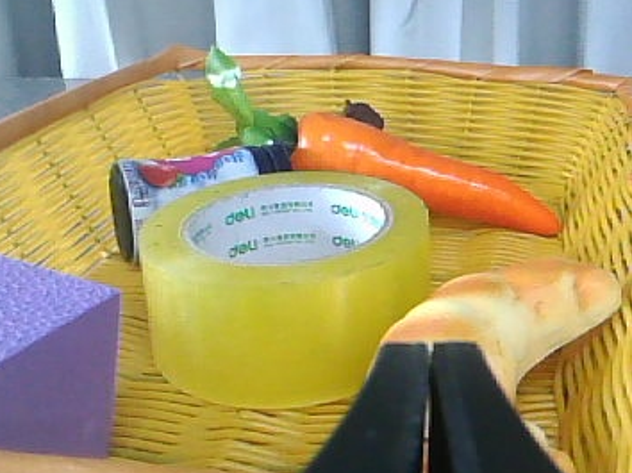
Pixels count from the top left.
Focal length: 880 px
Question: As a diptych made by cutting this image in two, which panel shows the carrot, right or left? Answer in JSON.
Answer: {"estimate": "right"}

Question: If the image is given a quarter turn clockwise, would the tape end up above or below the carrot? Answer in JSON.
Answer: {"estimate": "above"}

Question: Advising a photographer using on-camera flash on two matching objects: which risks being underexposed, the tape or the carrot? Answer in JSON.
Answer: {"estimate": "the carrot"}

Question: If they were exactly equal in size, which would fill less of the frame: the tape or the carrot? Answer in JSON.
Answer: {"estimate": "the carrot"}

